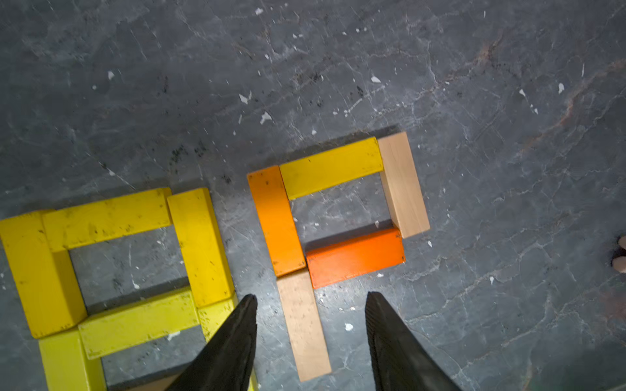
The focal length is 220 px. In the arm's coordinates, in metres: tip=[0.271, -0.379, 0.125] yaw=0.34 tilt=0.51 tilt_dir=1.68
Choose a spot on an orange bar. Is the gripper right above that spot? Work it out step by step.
Orange bar: at (375, 251)
Going straight down, the gripper lands at: (298, 252)
Error right in the picture ≈ 0.070 m
Error up in the picture ≈ -0.001 m
Picture right, in the arm's axes = (cos(yaw), sin(yaw)) = (cos(0.34), sin(0.34)) = (0.943, 0.333)
Picture up, in the arm's axes = (-sin(yaw), cos(yaw)) = (-0.333, 0.943)
Move = error right × picture right + error up × picture up = 0.070 × (0.943, 0.333) + (-0.001) × (-0.333, 0.943) = (0.066, 0.022) m
Target = tip + move = (0.271, -0.379) + (0.066, 0.022) = (0.337, -0.357) m
Length of the move = √(0.066² + 0.022²) = 0.070 m
Lined up (within 0.02 m)? 0.070 ≥ 0.02, so no
